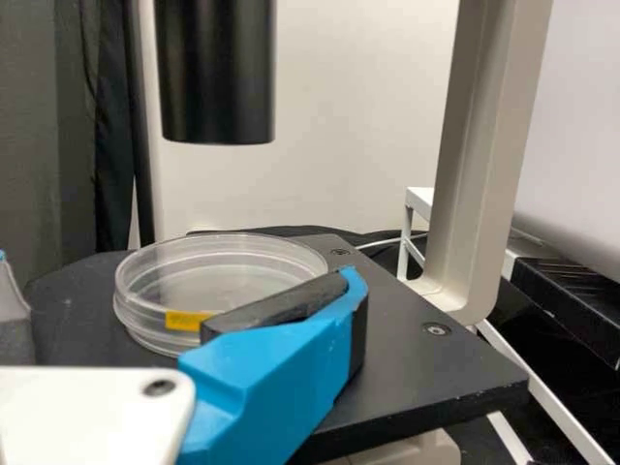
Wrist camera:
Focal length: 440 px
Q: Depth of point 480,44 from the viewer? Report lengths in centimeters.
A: Approx. 21.7 cm.
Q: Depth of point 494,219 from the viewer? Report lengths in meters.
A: Approx. 0.222 m.
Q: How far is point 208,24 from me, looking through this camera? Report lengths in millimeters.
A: Approx. 139 mm.
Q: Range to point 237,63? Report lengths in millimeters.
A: Approx. 144 mm.
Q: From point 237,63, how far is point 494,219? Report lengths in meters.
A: Approx. 0.150 m.
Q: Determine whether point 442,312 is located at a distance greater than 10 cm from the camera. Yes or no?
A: Yes.
